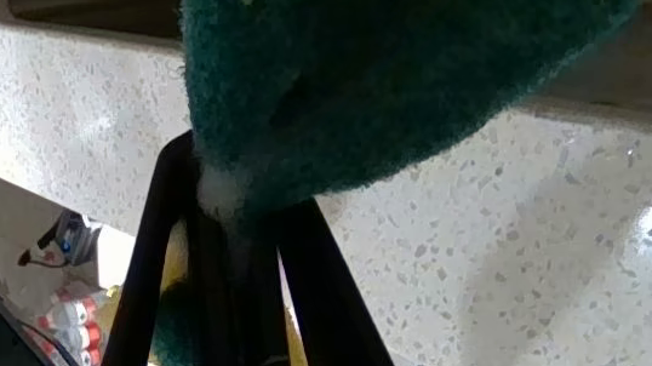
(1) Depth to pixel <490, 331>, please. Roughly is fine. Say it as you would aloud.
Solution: Eleven inches
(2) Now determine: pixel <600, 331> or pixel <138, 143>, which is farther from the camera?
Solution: Pixel <138, 143>
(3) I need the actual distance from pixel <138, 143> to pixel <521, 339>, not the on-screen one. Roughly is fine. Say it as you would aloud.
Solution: Eight inches
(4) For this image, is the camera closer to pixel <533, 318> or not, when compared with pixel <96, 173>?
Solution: Yes
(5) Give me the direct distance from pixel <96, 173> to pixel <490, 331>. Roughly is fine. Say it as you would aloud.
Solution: Nine inches
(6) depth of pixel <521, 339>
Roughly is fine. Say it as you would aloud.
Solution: Eleven inches
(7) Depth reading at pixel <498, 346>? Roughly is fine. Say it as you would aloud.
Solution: Eleven inches
